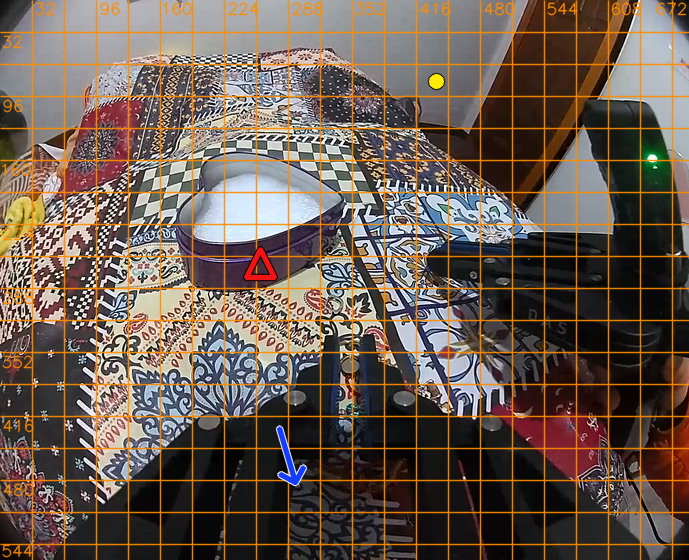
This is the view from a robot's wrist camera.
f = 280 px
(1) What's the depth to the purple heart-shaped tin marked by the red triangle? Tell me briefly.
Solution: 13.7 cm or so.
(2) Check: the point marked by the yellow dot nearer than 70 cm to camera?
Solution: no
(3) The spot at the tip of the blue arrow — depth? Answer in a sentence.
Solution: The spot at the tip of the blue arrow sits about 9.2 cm away.
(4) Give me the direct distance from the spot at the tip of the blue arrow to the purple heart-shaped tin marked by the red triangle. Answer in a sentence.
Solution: My estimate is 10.5 cm.
